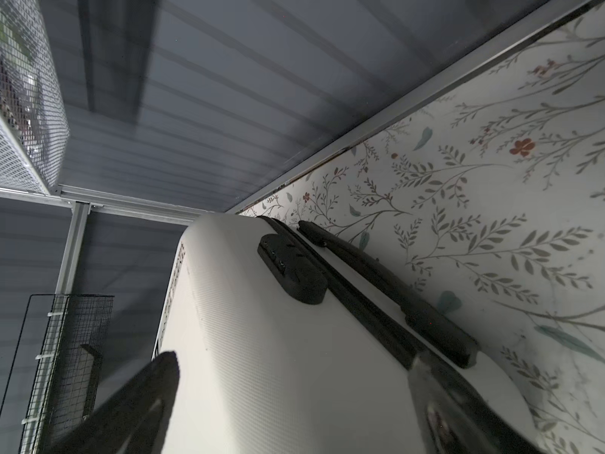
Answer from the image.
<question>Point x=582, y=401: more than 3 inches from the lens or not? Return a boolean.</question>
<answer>true</answer>
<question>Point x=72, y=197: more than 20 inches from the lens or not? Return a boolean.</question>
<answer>true</answer>
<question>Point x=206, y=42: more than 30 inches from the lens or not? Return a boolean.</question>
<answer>false</answer>
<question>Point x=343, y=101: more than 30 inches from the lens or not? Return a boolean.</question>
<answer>false</answer>
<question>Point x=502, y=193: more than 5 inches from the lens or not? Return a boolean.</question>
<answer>true</answer>
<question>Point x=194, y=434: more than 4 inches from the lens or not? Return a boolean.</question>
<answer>true</answer>
